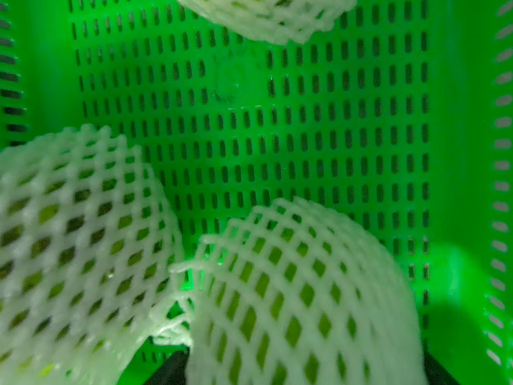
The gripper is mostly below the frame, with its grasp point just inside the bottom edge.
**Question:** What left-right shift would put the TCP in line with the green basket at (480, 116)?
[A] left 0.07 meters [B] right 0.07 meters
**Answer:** [B] right 0.07 meters

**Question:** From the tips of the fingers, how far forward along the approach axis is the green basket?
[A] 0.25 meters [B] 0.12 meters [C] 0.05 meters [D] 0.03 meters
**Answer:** [C] 0.05 meters

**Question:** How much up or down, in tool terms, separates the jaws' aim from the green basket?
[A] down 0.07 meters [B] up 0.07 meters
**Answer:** [B] up 0.07 meters

